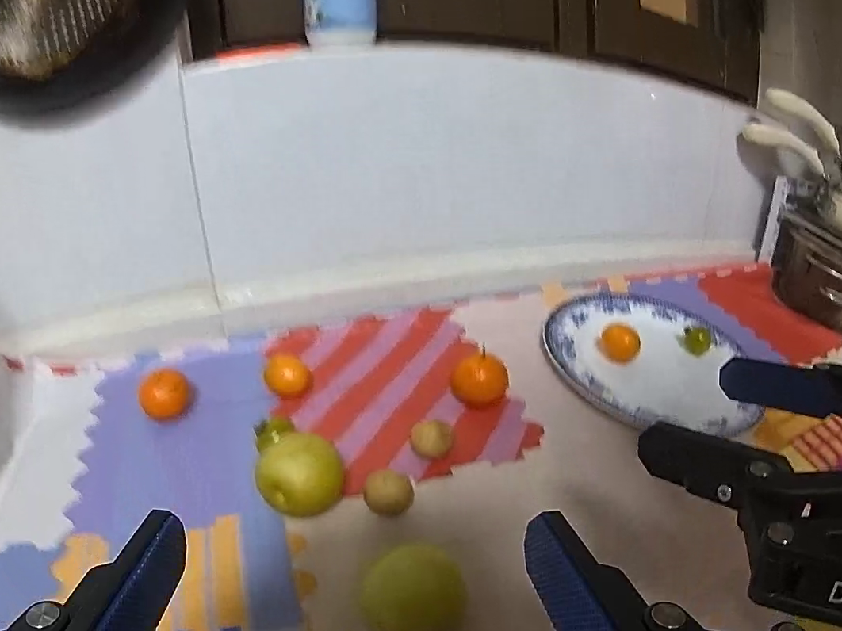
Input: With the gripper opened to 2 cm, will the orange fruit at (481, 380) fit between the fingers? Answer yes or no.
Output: no
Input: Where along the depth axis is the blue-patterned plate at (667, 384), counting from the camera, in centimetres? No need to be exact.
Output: 35 cm
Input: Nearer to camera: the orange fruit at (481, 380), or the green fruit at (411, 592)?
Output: the green fruit
